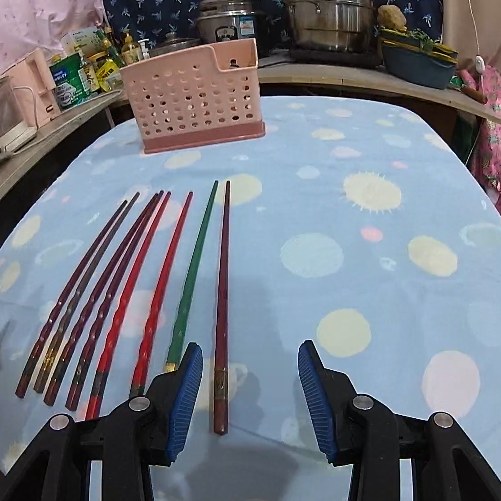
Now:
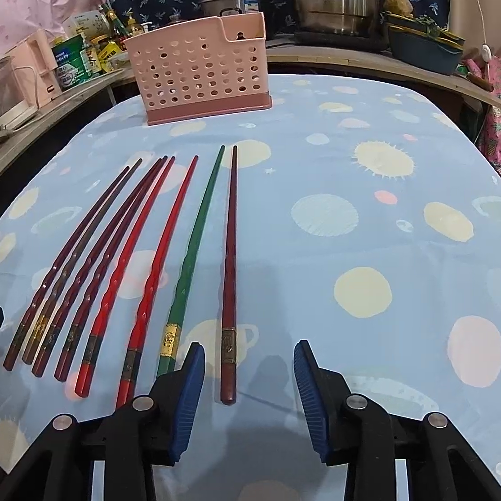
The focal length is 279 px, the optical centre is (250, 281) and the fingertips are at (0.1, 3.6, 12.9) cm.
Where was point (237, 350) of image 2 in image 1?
[228, 388]
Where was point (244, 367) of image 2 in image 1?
[234, 403]
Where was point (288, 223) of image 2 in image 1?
[277, 264]
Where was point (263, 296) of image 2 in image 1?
[252, 337]
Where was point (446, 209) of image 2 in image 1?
[431, 243]
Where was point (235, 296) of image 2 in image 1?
[227, 338]
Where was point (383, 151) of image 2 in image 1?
[372, 182]
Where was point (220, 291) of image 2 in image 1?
[213, 333]
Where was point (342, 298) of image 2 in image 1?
[324, 339]
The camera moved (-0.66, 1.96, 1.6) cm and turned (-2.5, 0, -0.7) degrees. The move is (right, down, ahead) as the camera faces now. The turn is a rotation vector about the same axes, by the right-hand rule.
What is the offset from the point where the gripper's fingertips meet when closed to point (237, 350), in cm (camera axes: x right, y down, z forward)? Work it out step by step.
Same point in image 1: (228, 388)
Lens distortion: too large to triangulate
Depth ≈ 14.4 cm
Right of the camera = (x - centre x) * depth / focal length = (237 - 250) * 14.4 / 279 = -0.7 cm
Down from the camera = (y - centre y) * depth / focal length = (350 - 281) * 14.4 / 279 = 3.6 cm
From the fingertips = (right, down, depth) - fingertips = (-0.7, 3.6, 14.4) - (0.1, 3.6, 12.9) = (-0.8, 0.0, 1.5) cm
Between the fingers? maybe
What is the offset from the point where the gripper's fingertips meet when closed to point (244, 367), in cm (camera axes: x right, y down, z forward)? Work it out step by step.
Same point in image 1: (234, 403)
Lens distortion: too large to triangulate
Depth ≈ 13.9 cm
Right of the camera = (x - centre x) * depth / focal length = (244 - 250) * 13.9 / 279 = -0.3 cm
Down from the camera = (y - centre y) * depth / focal length = (367 - 281) * 13.9 / 279 = 4.3 cm
From the fingertips = (right, down, depth) - fingertips = (-0.3, 4.3, 13.9) - (0.1, 3.6, 12.9) = (-0.4, 0.7, 1.0) cm
Between the fingers? maybe
